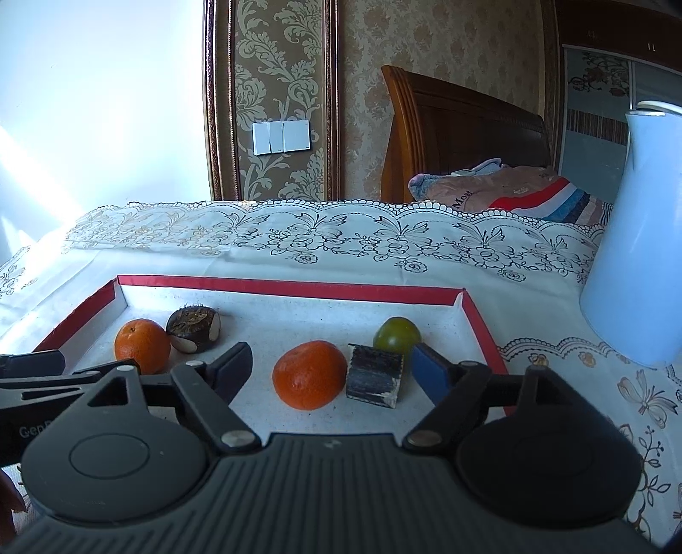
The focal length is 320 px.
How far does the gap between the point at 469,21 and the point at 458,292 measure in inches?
65.01

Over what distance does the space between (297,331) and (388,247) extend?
0.189m

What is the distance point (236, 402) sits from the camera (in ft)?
0.595

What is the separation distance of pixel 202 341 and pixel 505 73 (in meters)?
2.083

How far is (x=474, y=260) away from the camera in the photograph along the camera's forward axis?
356mm

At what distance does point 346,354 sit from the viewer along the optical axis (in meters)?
0.219

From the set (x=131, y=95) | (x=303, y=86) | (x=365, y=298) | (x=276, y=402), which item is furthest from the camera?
(x=303, y=86)

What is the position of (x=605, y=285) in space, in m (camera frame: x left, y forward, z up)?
(-0.261, 0.220, -0.014)

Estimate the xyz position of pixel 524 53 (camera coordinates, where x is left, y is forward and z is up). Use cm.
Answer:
(-131.1, 148.2, 148.8)

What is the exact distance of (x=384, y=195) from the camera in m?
1.161

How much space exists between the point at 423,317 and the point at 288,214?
30.9cm

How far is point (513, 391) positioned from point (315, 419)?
124 millimetres

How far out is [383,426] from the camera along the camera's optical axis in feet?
0.545

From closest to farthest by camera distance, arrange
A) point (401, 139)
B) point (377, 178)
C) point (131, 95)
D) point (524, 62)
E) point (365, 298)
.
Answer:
1. point (365, 298)
2. point (131, 95)
3. point (401, 139)
4. point (377, 178)
5. point (524, 62)

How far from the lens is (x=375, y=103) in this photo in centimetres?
101.6

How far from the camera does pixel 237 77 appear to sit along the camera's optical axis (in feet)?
2.229

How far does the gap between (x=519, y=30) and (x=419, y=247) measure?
7.138 feet

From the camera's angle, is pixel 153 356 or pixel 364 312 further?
pixel 364 312

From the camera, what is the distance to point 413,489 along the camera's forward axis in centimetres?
4.2

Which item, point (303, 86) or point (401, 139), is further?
point (401, 139)

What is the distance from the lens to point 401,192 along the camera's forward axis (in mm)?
1097

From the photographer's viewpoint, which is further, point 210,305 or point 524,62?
point 524,62

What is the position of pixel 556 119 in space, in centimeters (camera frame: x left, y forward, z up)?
(-204.2, 210.2, 137.2)
